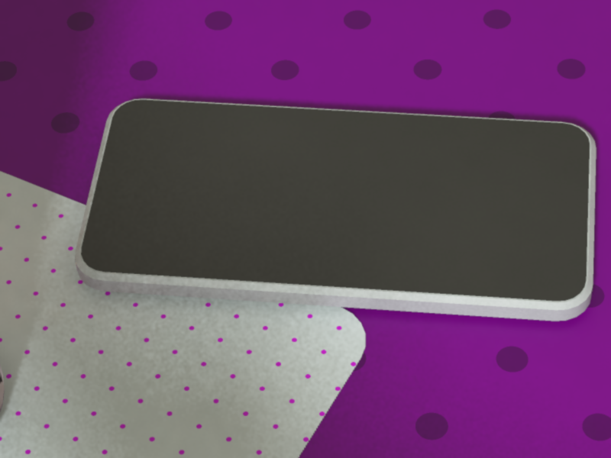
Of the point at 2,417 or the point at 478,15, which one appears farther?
the point at 478,15

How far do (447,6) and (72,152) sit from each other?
0.13 metres

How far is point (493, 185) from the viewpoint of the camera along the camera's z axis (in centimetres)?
57.2

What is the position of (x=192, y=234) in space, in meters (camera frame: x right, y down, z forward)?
(-0.033, 0.002, 0.564)

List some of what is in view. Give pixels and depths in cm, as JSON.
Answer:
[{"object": "phone", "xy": [343, 209], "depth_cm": 56.8}]

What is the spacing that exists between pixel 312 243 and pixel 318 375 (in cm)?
4.1

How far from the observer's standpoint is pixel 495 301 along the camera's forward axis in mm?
545

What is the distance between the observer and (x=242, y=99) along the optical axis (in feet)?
2.00

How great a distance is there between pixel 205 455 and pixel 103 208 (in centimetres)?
8.8

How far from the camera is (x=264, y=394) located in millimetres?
537

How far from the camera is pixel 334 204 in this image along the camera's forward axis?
0.57 meters

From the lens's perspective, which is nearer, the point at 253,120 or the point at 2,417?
the point at 2,417

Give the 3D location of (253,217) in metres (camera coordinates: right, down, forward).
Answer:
(-0.015, -0.003, 0.567)

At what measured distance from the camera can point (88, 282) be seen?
560 mm

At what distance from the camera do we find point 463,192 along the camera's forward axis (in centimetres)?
57.0

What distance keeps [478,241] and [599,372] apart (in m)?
0.05

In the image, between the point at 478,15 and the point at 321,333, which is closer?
the point at 321,333

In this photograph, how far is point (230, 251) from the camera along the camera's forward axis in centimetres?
55.9
